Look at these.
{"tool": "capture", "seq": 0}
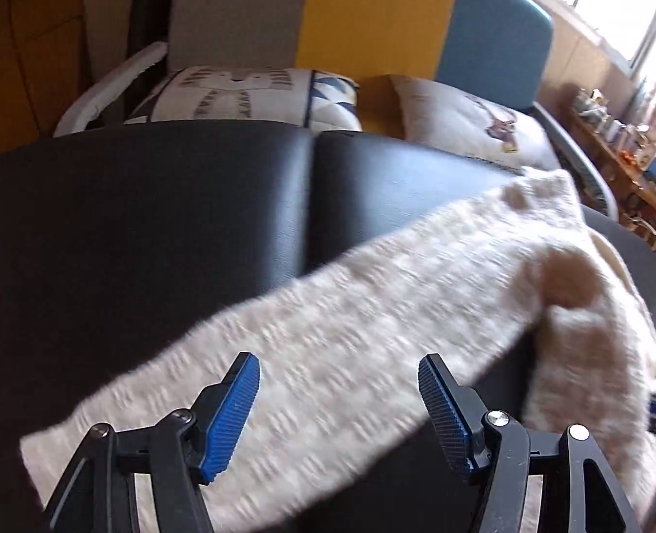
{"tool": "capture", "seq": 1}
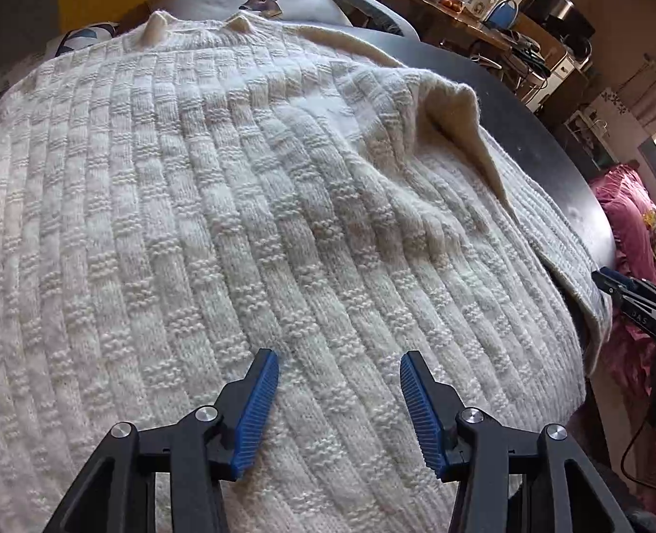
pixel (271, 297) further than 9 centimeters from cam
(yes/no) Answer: yes
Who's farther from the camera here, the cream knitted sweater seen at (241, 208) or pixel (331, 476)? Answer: the cream knitted sweater seen at (241, 208)
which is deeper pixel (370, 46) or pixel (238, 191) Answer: pixel (370, 46)
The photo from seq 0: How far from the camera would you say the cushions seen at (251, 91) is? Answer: 52.0 centimeters
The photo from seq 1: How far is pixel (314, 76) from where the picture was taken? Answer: 23.2 centimeters
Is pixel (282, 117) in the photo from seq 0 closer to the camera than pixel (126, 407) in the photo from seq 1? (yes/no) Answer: no
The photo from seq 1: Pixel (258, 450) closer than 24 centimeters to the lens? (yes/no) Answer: yes
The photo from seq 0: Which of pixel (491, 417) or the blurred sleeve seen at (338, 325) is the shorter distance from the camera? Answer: pixel (491, 417)
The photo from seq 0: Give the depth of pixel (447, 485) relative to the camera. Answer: 14.1 centimeters
